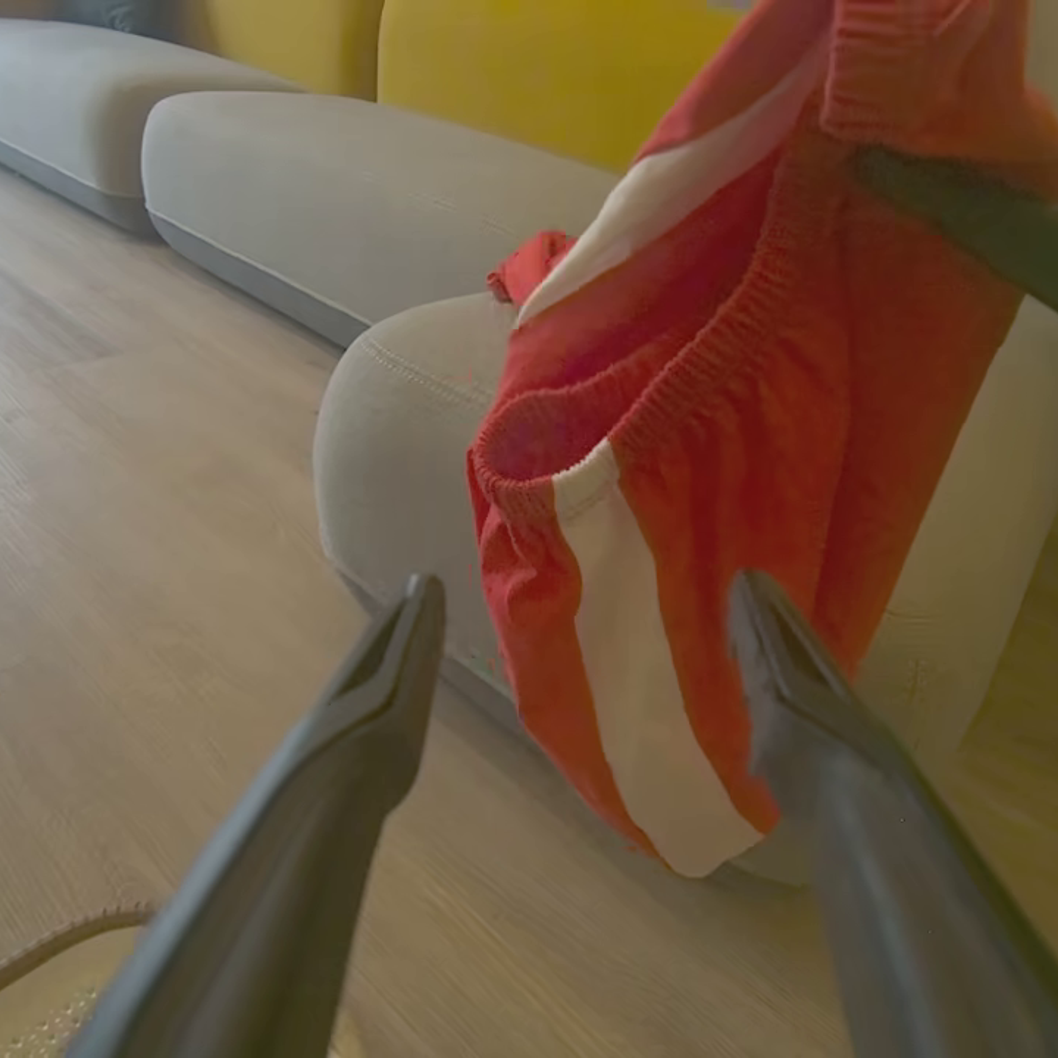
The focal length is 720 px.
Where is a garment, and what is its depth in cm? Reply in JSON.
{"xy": [760, 332], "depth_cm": 18.4}
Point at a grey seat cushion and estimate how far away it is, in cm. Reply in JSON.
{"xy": [348, 203], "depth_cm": 113.3}
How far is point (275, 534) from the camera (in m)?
0.88
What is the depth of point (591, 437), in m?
0.20
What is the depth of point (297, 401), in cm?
115.9
